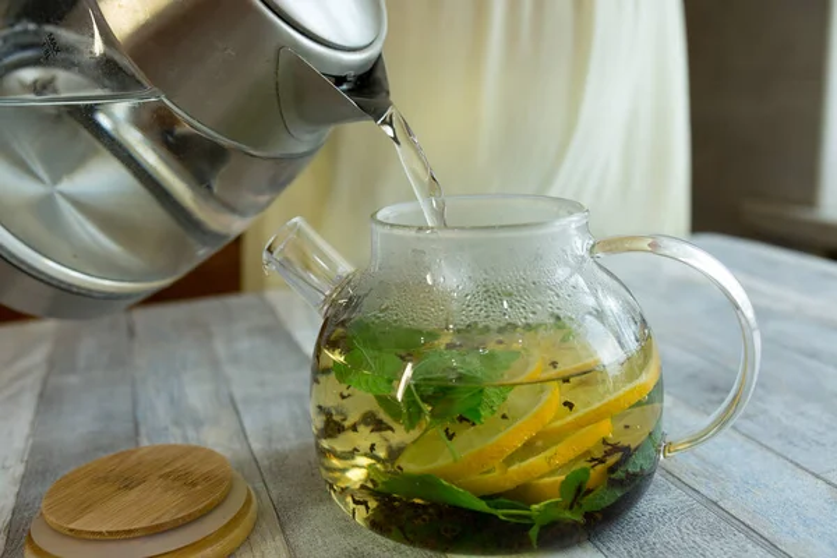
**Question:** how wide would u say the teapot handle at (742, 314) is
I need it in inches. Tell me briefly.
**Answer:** Maybe 2.5in.

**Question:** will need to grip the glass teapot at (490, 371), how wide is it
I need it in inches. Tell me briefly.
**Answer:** Probably around 6.4in.

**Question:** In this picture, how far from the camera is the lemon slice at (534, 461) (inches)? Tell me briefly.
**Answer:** Looks like 18.8in.

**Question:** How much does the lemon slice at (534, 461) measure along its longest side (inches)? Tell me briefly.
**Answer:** close to 2.3in

